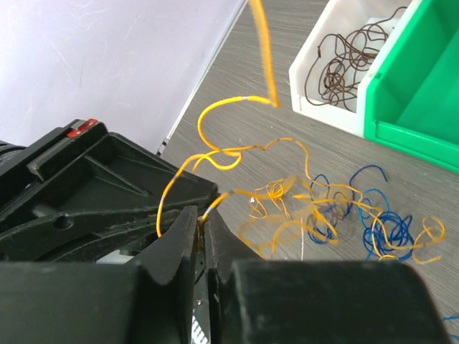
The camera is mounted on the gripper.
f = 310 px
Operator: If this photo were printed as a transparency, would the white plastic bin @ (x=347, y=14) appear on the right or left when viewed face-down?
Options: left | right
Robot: left
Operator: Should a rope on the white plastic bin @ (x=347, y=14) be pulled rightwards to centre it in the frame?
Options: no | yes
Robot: no
